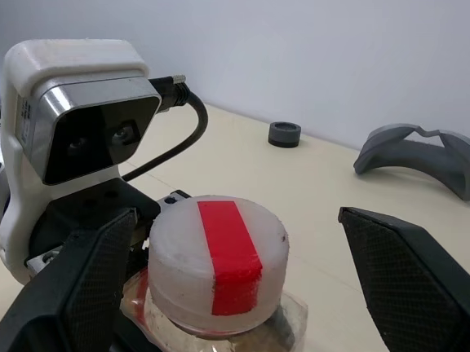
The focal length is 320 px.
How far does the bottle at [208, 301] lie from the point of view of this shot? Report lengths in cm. Close to 8.7 centimetres.
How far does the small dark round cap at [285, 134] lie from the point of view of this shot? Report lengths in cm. Close to 60.8 centimetres.
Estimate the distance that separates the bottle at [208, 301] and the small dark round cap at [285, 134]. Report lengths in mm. Best guess: 558 millimetres.
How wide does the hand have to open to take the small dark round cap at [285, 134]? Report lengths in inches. Approximately 2.2 inches.
